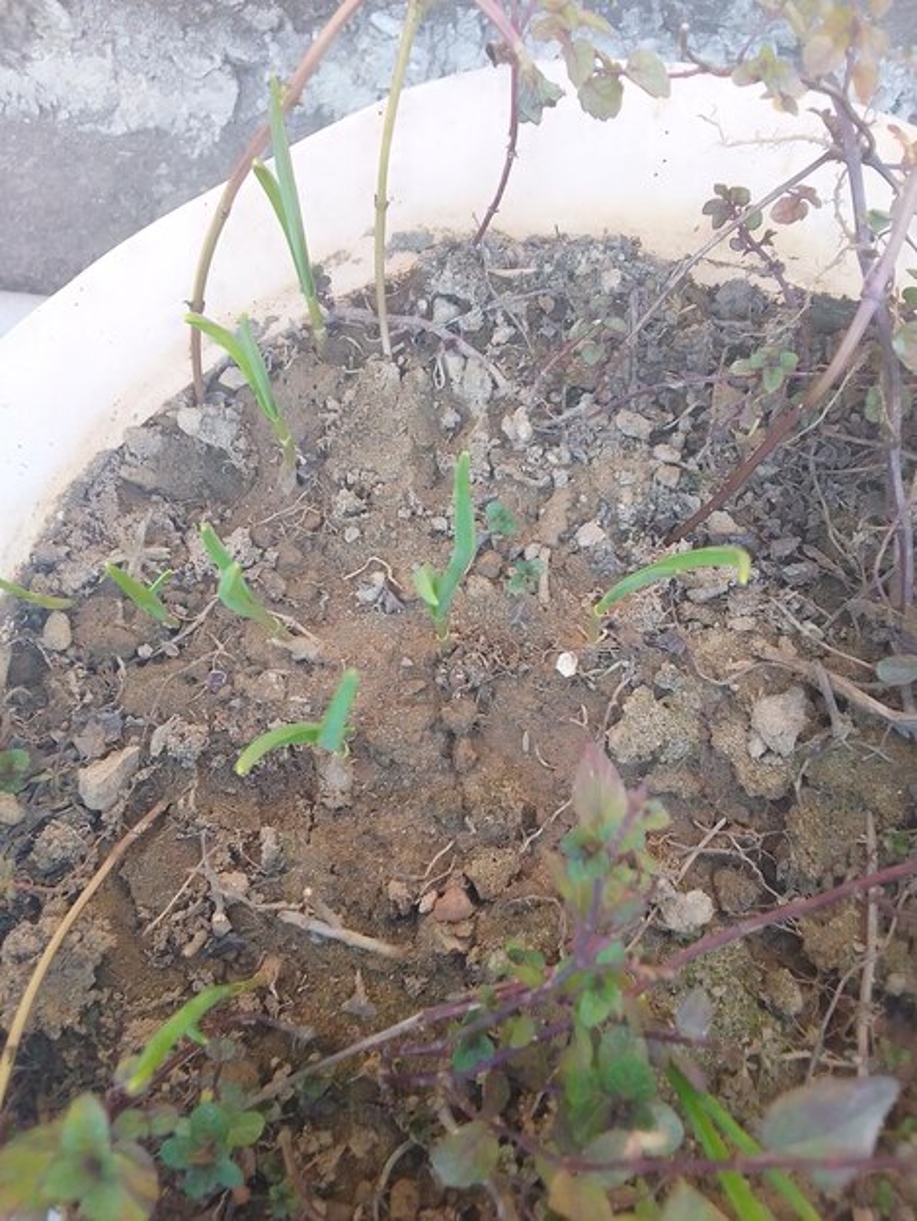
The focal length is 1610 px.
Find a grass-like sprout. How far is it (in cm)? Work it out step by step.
Position in the image: (289, 209)
Edges: (272, 78), (318, 348)
Span in the image = √((318 − 272)² + (348 − 78)²) = 274 px
True span ≈ 6.7 cm
Depth = focal length × true span ÷ span in the image = 1610 × 6.7 ÷ 274 = 39.4 cm
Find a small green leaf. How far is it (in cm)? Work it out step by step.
Position in the image: (676, 568)
Edges: (596, 603), (746, 552)
Span in the image = √((746 − 596)² + (603 − 552)²) = 158 px
True span ≈ 3.5 cm
Depth = focal length × true span ÷ span in the image = 1610 × 3.5 ÷ 158 = 35.7 cm
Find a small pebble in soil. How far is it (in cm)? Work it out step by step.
Position in the image: (777, 722)
Edges: (756, 757), (800, 687)
Span in the image = √((800 − 756)² + (757 − 687)²) = 83 px
True span ≈ 2.0 cm
Depth = focal length × true span ÷ span in the image = 1610 × 2.0 ÷ 83 = 38.8 cm
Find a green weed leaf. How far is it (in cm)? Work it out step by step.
Position in the image: (830, 1122)
Edges: (765, 1147), (898, 1093)
Span in the image = √((898 − 765)² + (1147 − 1093)²) = 144 px
True span ≈ 2.5 cm
Depth = focal length × true span ÷ span in the image = 1610 × 2.5 ÷ 144 = 28.0 cm
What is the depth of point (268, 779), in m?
0.403
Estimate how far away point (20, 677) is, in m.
0.416
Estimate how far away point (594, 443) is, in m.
0.439
